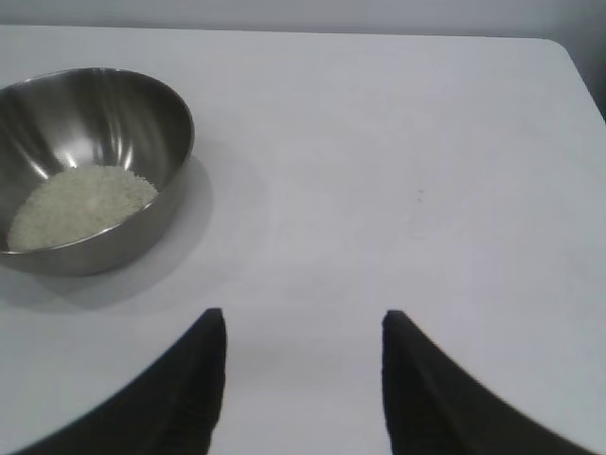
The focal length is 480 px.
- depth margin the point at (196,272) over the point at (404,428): 28.8cm.
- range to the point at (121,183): 44.3cm.
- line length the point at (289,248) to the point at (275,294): 4.5cm.
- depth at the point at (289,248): 40.3cm.
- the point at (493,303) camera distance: 36.4cm.
